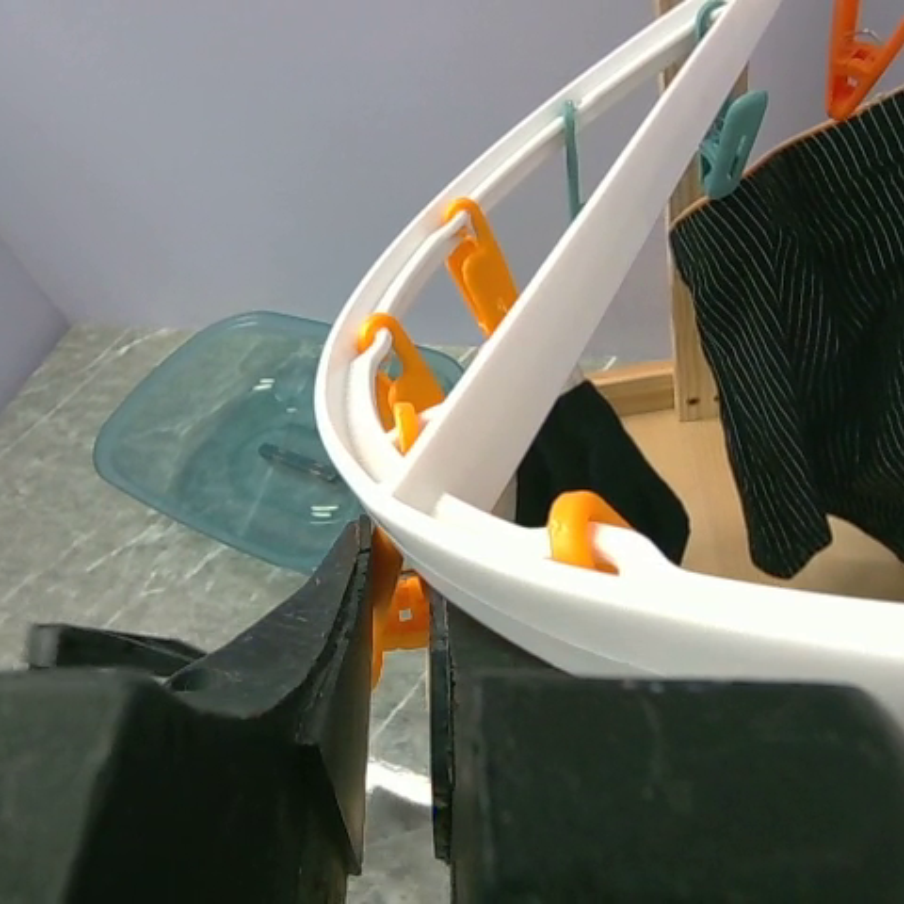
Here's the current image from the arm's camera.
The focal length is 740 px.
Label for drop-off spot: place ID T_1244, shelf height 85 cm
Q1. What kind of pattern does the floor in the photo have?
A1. Grey marble-like with pale veins

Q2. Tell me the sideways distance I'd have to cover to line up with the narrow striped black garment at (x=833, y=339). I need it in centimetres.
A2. Right: 19.7 centimetres

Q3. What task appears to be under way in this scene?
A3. A gripper seems to be handling a clip on a laundry drying hanger.

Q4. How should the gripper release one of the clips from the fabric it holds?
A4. Squeeze its handle ends together

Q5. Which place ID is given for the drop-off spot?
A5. T_1244

